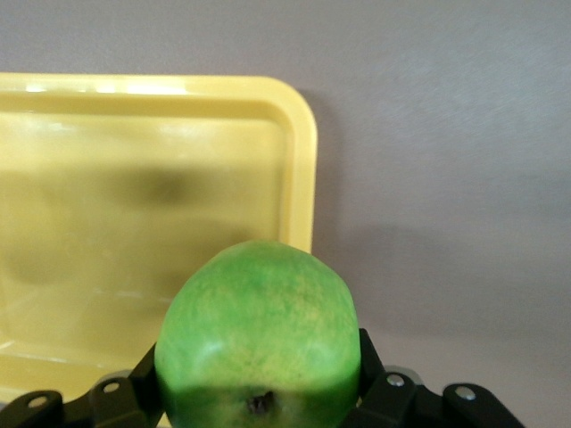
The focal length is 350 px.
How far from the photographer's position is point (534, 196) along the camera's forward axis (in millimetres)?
225

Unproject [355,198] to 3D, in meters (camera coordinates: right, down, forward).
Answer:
(0.047, -0.012, 0.242)

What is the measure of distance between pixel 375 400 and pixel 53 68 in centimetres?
29.8

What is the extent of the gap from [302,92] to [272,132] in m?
0.033

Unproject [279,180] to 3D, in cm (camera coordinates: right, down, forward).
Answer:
(-0.6, -2.4, 24.1)

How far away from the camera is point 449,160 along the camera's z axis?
228 mm

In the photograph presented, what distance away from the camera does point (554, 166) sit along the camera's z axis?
0.721 ft

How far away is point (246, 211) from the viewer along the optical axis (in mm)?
250

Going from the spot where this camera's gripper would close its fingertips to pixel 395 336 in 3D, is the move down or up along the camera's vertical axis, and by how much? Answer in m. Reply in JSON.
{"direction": "down", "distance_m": 0.032}

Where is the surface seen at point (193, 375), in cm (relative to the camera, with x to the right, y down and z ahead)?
(-3.1, 5.2, 11.1)

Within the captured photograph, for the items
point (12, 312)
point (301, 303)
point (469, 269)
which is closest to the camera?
point (301, 303)

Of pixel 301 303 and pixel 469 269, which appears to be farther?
pixel 469 269

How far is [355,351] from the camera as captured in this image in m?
0.125

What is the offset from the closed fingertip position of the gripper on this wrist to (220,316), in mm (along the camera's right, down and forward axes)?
(-12, -25, -48)

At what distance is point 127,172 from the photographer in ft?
0.842

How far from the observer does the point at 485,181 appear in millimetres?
228

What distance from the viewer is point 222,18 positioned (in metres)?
0.229

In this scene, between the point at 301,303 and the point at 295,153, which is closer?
the point at 301,303

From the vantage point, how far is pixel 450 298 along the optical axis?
248 mm

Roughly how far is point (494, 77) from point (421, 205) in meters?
0.091

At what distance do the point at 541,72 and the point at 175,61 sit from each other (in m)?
0.237

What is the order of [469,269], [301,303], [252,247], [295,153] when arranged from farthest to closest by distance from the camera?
[469,269] > [295,153] > [252,247] > [301,303]

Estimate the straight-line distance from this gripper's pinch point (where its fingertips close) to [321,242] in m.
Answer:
0.103

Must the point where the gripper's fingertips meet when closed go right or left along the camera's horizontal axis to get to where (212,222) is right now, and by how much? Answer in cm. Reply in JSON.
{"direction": "left", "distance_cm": 4.5}

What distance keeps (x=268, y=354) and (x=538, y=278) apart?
21.9cm

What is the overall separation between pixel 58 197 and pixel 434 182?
0.282 metres

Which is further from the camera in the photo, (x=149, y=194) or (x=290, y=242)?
(x=149, y=194)
